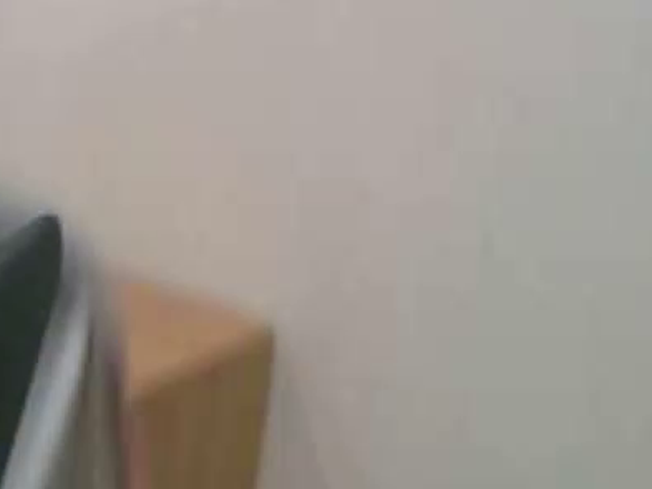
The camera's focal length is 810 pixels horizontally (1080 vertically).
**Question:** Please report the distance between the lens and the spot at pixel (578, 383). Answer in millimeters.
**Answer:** 694 millimeters

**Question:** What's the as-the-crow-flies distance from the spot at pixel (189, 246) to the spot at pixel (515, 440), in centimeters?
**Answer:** 32.2 centimeters

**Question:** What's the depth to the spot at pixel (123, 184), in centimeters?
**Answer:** 78.5 centimeters

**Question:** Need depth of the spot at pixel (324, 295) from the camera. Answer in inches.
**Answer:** 29.2 inches

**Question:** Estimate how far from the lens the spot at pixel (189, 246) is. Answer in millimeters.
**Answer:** 771 millimeters

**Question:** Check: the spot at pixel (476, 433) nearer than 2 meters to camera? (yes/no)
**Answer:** Yes

